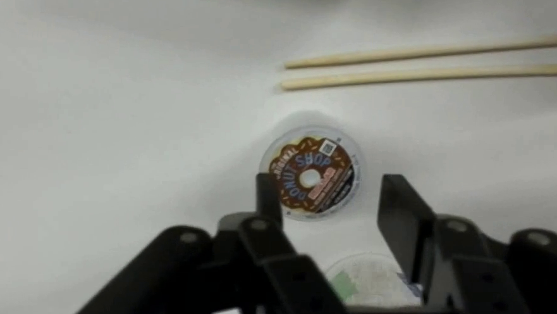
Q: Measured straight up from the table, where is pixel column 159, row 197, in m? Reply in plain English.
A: Its height is 0.000 metres.
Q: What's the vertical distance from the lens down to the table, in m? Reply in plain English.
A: The camera is at 0.242 metres.
